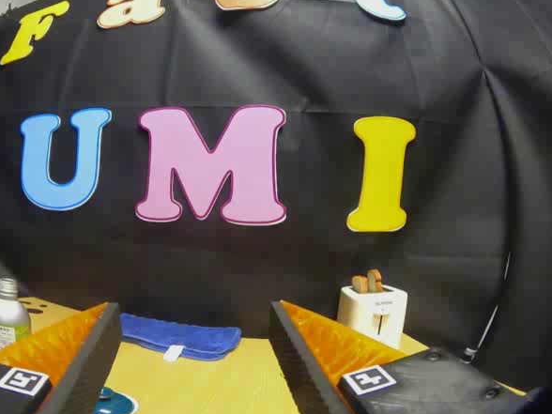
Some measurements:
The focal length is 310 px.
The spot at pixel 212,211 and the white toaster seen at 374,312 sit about 0.467 meters from each other.
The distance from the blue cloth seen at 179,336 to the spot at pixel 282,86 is 0.792 meters.
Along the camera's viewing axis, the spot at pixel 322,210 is 0.740 meters out.
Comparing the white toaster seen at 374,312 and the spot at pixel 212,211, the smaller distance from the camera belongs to the white toaster seen at 374,312.
